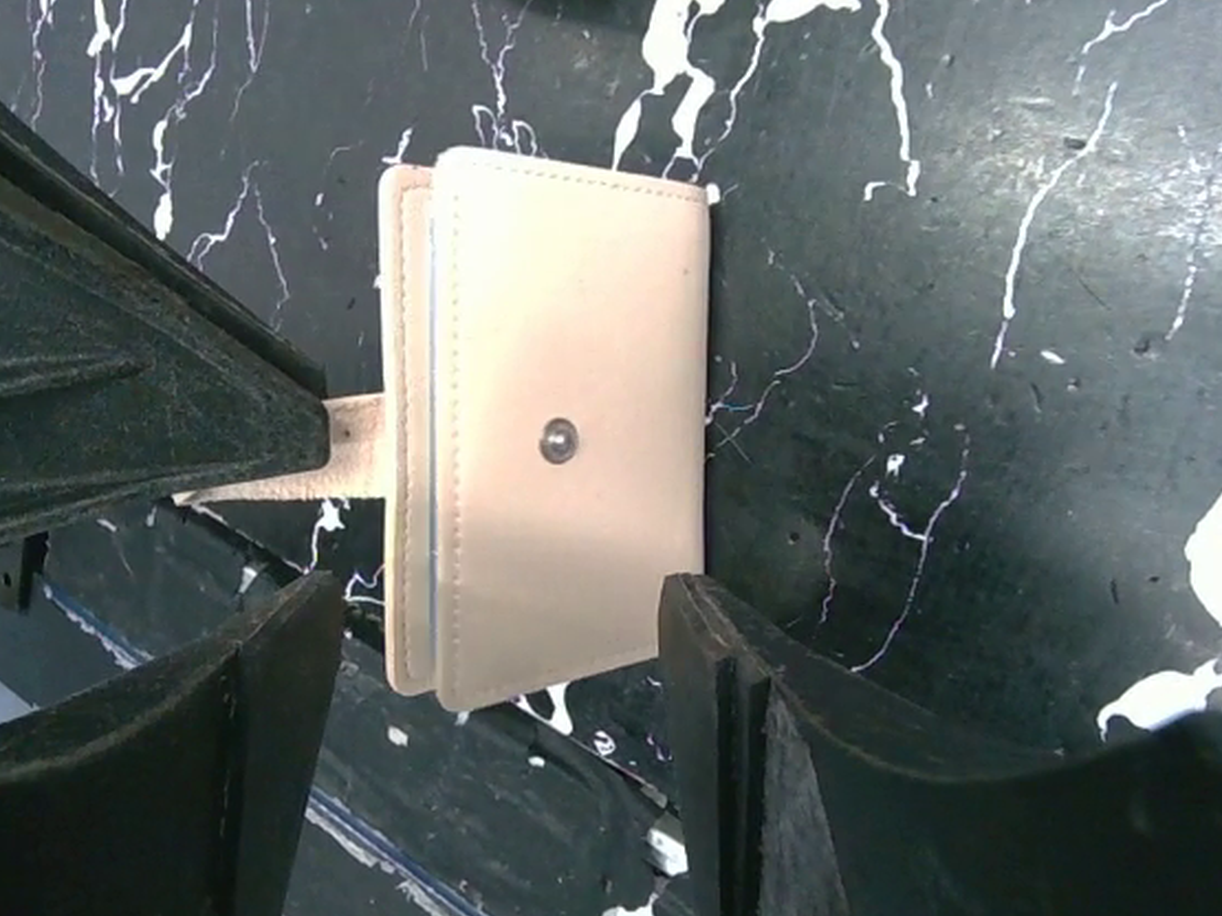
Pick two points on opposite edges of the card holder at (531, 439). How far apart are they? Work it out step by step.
Actual span ≈ 10.8 cm
Edges: (385, 630), (663, 181)
Span in pixels = √((663 − 385)² + (630 − 181)²) = 528 px
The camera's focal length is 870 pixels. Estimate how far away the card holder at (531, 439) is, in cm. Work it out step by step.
Distance from the camera = focal length × actual span / span in pixels = 870 × 10.8 / 528 = 17.8 cm
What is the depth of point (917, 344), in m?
0.181
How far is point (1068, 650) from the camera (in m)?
0.175
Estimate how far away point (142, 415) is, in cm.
13.6
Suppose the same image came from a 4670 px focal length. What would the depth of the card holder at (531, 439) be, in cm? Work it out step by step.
Distance from the camera = focal length × actual span / span in pixels = 4670 × 10.8 / 528 = 95.5 cm
